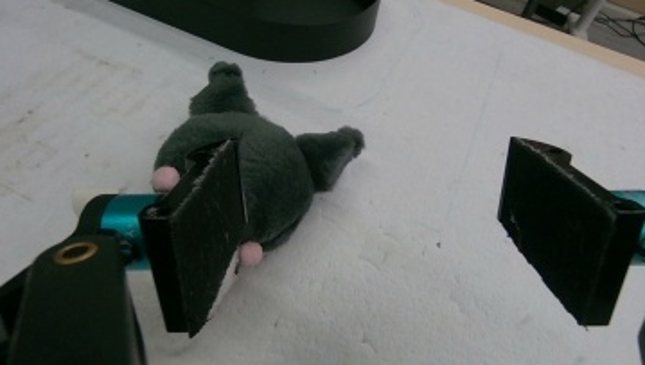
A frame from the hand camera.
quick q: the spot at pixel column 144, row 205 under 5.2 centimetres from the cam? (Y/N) N
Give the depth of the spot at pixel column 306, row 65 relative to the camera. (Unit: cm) 28.0 centimetres
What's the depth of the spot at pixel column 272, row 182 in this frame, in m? 0.155 metres
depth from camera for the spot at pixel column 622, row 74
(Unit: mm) 324 millimetres
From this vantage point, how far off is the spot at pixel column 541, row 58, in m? 0.322 metres
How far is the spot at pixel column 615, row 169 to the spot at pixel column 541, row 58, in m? 0.123 metres
